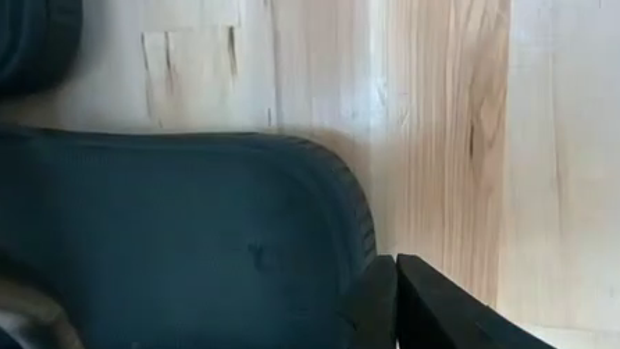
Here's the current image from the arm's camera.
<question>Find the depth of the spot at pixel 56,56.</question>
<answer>About 0.174 m.</answer>
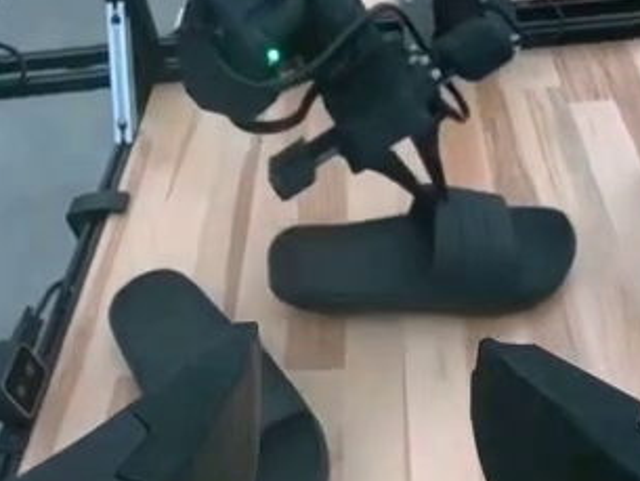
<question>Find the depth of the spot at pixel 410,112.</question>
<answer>About 0.435 m.</answer>
